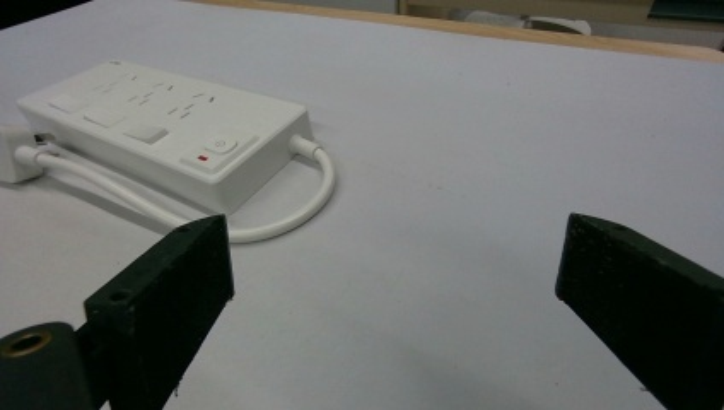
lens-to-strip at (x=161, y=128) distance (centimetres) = 22.8
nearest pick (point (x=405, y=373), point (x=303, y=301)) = point (x=405, y=373)
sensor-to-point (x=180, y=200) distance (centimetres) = 21.8
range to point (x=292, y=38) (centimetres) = 40.2
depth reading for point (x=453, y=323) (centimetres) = 15.3
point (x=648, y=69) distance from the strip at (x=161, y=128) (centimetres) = 37.5
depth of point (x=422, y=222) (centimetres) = 19.5
